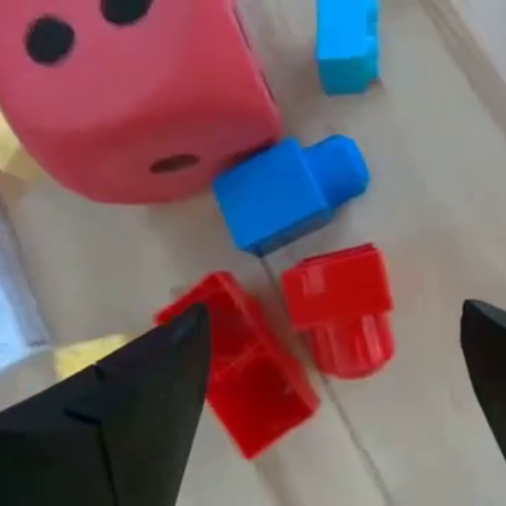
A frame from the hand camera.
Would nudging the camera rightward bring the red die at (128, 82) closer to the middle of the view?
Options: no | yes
no
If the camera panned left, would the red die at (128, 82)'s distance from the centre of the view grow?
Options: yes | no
no
